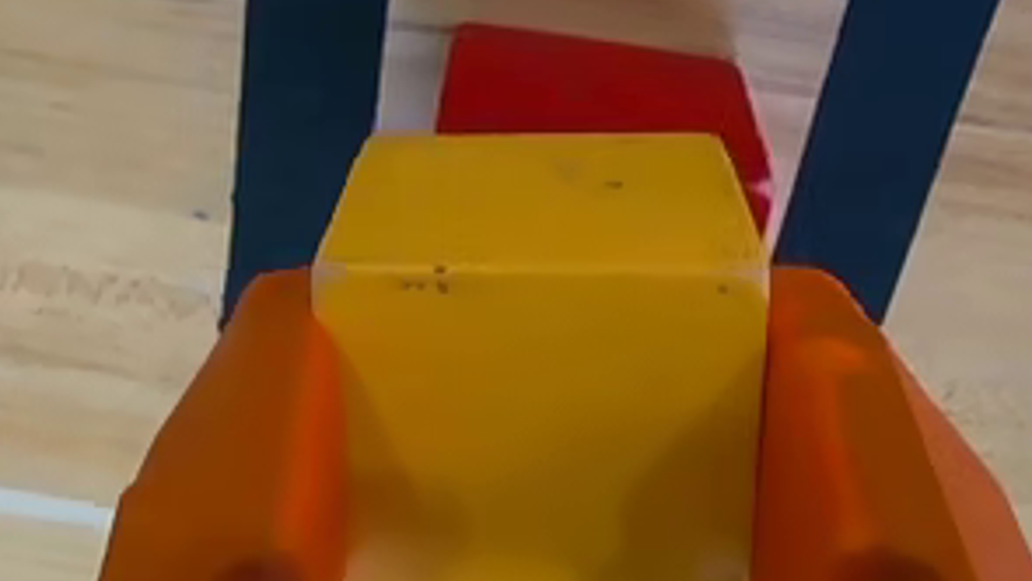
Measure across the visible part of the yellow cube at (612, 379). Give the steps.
Actual size ≈ 3.9 cm
Opposite edges: (344, 379), (760, 379)
Size in pixels = 760 - 344 = 416 px
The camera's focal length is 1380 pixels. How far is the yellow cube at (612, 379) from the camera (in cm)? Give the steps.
Distance from the camera = focal length × actual size / size in pixels = 1380 × 3.9 / 416 = 12.9 cm
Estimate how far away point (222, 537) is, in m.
0.103
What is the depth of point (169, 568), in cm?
10.1
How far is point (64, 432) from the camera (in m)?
0.231
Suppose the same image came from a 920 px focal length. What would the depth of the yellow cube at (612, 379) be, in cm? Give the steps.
Distance from the camera = focal length × actual size / size in pixels = 920 × 3.9 / 416 = 8.6 cm
